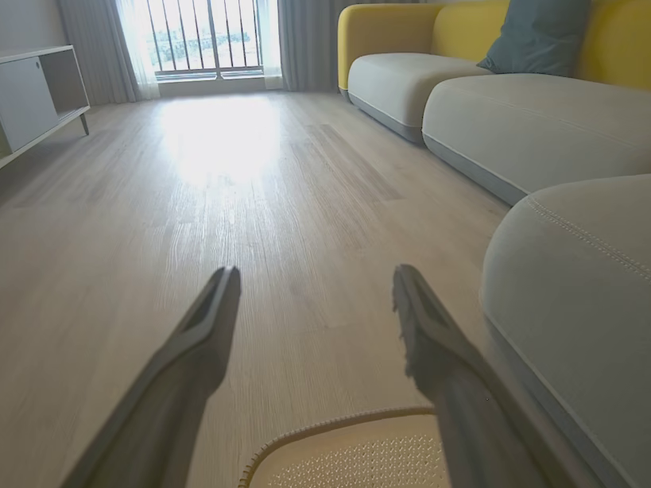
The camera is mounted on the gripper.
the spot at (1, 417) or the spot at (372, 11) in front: The spot at (1, 417).
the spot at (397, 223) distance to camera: 4.0ft.
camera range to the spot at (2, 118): 4.5ft.
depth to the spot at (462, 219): 4.1ft.
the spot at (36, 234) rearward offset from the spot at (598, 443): 2.5ft.
